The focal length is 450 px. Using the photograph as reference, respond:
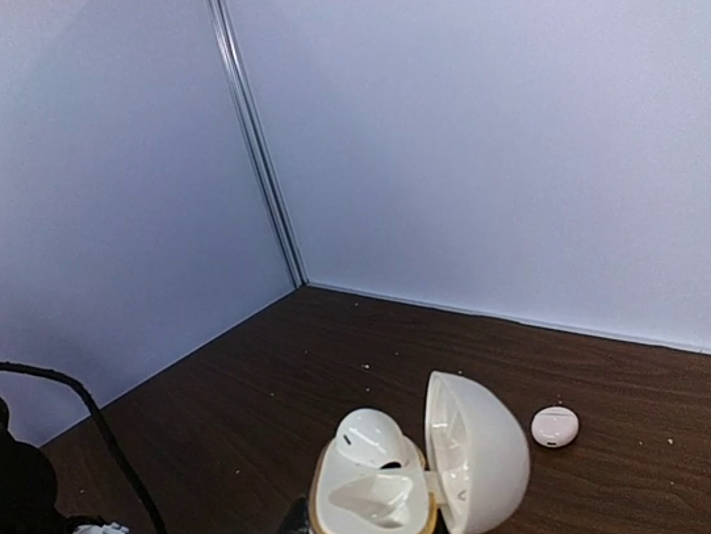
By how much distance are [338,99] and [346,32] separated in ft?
0.39

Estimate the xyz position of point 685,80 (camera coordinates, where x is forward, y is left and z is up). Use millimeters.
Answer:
(361, -355, 204)

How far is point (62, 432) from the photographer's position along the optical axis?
0.68 metres

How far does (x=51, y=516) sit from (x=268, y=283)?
785mm

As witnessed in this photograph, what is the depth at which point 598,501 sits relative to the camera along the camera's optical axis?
0.32 m

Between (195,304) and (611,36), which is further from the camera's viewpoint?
(195,304)

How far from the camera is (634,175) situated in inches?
17.65

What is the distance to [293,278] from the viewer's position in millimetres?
1037

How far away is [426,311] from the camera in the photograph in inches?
29.10

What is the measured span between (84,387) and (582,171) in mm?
889

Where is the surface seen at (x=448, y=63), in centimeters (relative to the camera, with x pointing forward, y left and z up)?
(55.9, -12.7, 27.8)

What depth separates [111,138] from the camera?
71.8 centimetres

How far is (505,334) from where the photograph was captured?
608 millimetres

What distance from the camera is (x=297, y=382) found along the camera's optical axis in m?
0.63

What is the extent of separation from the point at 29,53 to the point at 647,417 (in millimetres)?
1052

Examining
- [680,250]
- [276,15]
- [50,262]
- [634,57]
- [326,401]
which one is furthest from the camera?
[276,15]

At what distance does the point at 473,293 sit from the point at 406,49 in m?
0.39

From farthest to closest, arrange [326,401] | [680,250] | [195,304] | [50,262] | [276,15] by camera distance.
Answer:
[195,304] → [276,15] → [50,262] → [326,401] → [680,250]

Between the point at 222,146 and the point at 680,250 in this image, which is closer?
the point at 680,250

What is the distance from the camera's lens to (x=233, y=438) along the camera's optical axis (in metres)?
0.54

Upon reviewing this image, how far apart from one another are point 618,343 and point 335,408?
38.2cm

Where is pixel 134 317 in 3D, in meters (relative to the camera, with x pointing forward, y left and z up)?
(0.785, 0.425, -0.095)

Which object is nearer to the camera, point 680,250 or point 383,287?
point 680,250
